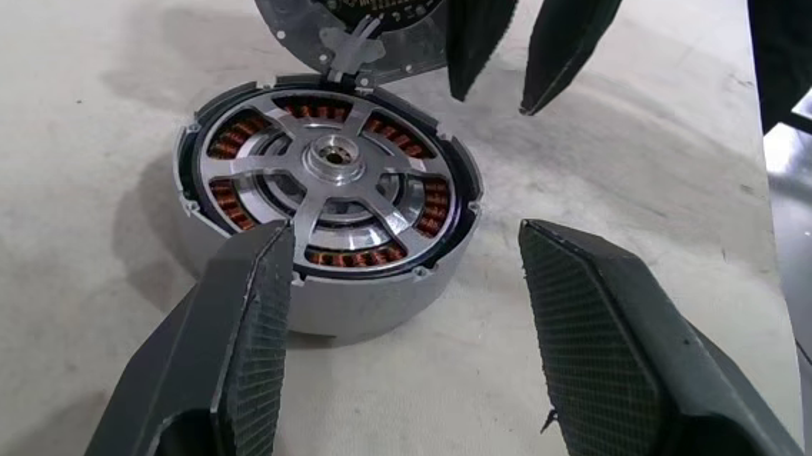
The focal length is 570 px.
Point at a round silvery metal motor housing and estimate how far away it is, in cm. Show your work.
Pixel: (378, 192)
Edges: (194, 121), (451, 278)
Size in the image = sqrt((451 - 194)^2 + (278 - 121)^2) = 301 px
Physical size: about 9.3 cm
Depth = focal length * physical size / size in the image = 570 * 9.3 / 301 = 17.6 cm
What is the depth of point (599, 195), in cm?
25.0
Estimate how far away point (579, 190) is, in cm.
24.8
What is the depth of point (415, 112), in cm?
20.4
